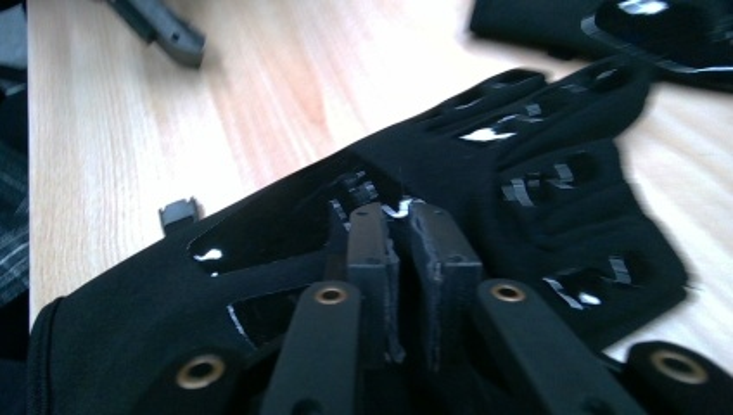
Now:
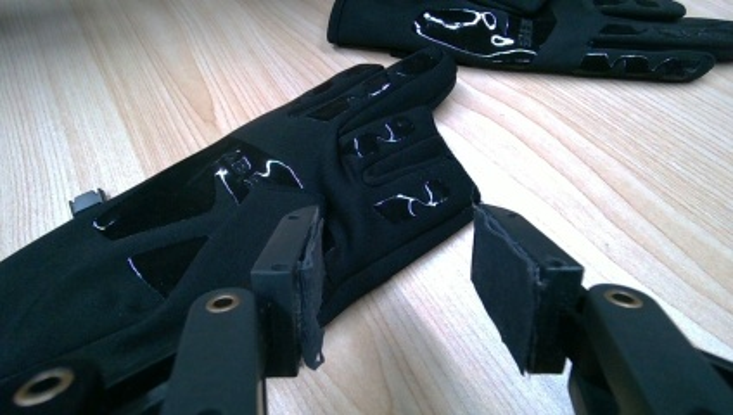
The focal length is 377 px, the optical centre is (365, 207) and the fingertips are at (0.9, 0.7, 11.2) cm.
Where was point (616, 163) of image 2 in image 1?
out of view
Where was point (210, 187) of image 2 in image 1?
[322, 217]
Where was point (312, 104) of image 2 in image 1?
[456, 119]
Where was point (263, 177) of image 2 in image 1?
[395, 216]
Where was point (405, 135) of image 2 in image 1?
[585, 180]
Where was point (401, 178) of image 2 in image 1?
[584, 243]
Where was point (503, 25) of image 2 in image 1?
[726, 26]
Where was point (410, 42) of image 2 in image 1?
[584, 41]
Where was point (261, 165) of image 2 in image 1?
[392, 198]
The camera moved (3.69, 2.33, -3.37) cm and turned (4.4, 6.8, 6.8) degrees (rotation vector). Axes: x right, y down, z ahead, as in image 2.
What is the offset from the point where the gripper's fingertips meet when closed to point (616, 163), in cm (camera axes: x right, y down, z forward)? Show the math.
Match in image 1: out of view, so can't triangulate
Depth by eye ≈ 16.5 cm
Right of the camera = (x - centre x) × depth / focal length = (616 - 365) × 16.5 / 377 = 11.0 cm
Down from the camera = (y - centre y) × depth / focal length = (163 - 207) × 16.5 / 377 = -1.9 cm
From the fingertips = (right, down, depth) - fingertips = (11.0, -1.9, 16.5) - (0.9, 0.7, 11.2) = (10.1, -2.6, 5.3) cm
Would the fingertips close on that exact spot? no
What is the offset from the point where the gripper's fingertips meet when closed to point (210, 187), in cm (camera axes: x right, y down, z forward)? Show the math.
Match in image 1: (322, 217)
Lens distortion: small
Without the rotation = (322, 217) rotated by (-4.4, -6.8, -6.8) degrees = (279, 254)
Parallax in x = 279 - 210 = 69 px
Pixels from centre = 279 - 365 = -86 px
Depth = (focal length × move right - pixels from centre × move ahead) / parallax = (377 × 3.69 - (-86) × (-3.37)) / 69 = (1391.13 - 289.82) / 69 = 1101.31 / 69 = 16.0 cm
Right of the camera = (x - centre x) × depth / focal length = (210 - 365) × 16.0 / 377 = -6.6 cm
Down from the camera = (y - centre y) × depth / focal length = (187 - 207) × 16.0 / 377 = -0.8 cm
From the fingertips = (right, down, depth) - fingertips = (-6.6, -0.8, 16.0) - (0.9, 0.7, 11.2) = (-7.5, -1.5, 4.8) cm
Would the fingertips close on that exact spot? no
